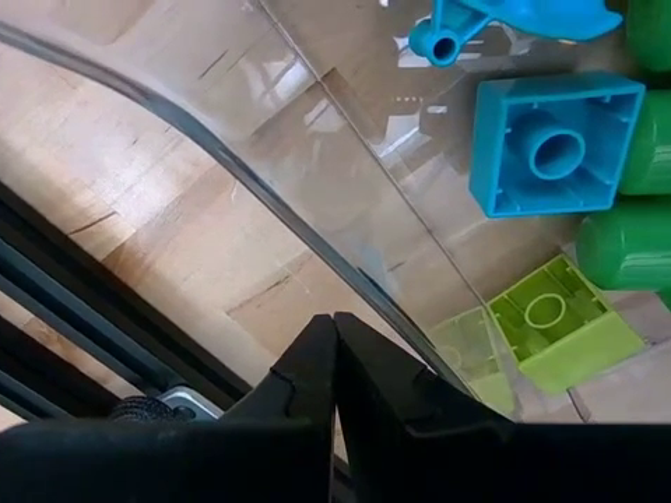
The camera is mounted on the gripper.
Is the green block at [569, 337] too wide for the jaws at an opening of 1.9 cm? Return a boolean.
true
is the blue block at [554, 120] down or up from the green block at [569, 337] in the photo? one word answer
up
